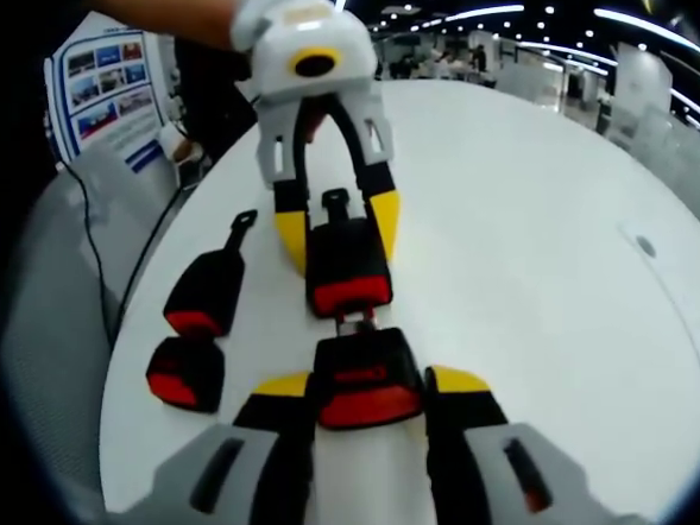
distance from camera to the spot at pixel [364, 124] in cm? 15.2 centimeters
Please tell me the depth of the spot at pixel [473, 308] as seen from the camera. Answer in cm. 14.9 centimeters
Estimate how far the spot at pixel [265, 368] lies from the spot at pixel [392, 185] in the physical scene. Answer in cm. 14.5 centimeters
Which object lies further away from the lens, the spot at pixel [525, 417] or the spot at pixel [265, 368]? The spot at pixel [265, 368]
